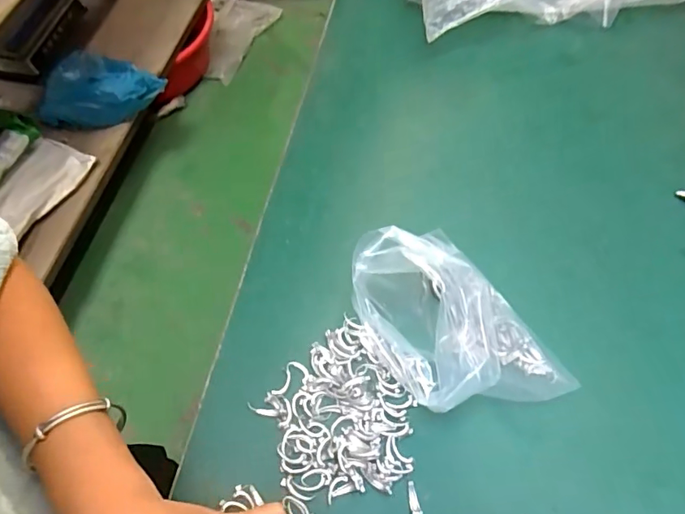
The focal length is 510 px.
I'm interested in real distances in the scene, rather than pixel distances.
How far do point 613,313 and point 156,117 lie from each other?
1381mm

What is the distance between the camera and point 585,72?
1.667ft

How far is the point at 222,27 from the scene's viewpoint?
1.60 m

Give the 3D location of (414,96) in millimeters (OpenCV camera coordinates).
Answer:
(63, -148, 489)

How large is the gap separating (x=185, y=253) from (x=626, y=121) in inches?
40.48

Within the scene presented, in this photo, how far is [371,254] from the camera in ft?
1.04

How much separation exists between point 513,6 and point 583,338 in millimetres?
344

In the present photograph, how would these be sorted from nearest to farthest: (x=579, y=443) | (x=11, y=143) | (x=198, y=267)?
1. (x=579, y=443)
2. (x=11, y=143)
3. (x=198, y=267)

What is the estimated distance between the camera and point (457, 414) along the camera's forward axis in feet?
1.12

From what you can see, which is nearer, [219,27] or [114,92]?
[114,92]

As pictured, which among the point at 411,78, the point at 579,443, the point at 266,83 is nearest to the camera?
the point at 579,443

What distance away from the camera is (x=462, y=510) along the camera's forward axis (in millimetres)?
310

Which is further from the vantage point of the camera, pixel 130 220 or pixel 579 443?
pixel 130 220

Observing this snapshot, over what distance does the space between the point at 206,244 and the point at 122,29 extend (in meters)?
0.60

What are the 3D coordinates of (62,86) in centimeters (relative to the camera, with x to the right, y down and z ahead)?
(-65.1, -39.4, 112.0)

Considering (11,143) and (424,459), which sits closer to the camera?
(424,459)

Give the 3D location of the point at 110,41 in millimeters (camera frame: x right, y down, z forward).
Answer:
(-607, -558, 1282)

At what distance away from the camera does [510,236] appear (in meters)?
0.42

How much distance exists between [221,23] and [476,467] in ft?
5.27

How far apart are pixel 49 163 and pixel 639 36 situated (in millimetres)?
1076

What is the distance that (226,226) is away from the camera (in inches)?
51.74

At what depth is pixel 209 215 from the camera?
1318 millimetres

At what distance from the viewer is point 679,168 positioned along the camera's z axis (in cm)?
45.4
